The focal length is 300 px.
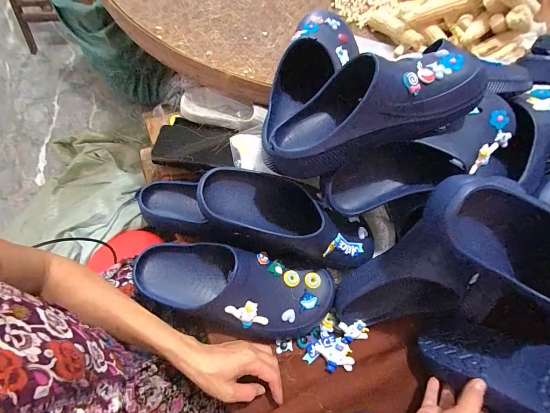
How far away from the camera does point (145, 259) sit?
18.97 inches

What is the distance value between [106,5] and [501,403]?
2.983 feet

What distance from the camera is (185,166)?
0.57 meters

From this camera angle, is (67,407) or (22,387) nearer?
(22,387)

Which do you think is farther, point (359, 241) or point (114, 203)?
point (114, 203)

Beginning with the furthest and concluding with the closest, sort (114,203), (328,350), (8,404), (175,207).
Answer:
(114,203) → (175,207) → (328,350) → (8,404)

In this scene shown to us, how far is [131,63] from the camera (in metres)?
1.27

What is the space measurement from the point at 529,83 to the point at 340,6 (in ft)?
1.64

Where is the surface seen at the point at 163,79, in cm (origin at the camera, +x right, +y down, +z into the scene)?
(-48.7, -55.7, 133.0)

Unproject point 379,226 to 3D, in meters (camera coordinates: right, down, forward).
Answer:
(0.181, 0.035, 0.524)

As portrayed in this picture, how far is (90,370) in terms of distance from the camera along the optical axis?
0.28m

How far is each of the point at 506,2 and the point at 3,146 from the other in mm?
1900

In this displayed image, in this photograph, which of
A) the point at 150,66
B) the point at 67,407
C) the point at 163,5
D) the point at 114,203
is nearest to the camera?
the point at 67,407

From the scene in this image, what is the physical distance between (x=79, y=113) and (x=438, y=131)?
1685 millimetres

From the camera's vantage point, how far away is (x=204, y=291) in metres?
0.47

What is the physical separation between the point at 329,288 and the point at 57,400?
1.115ft

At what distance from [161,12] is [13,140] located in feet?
3.92

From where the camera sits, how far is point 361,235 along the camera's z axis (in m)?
0.48

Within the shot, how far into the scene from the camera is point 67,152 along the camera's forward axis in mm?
1229

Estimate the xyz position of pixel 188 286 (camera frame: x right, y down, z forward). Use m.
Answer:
(-0.135, 0.125, 0.477)

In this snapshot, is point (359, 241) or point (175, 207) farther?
point (175, 207)

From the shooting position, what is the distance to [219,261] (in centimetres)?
49.1

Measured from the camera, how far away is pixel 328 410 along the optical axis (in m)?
0.45
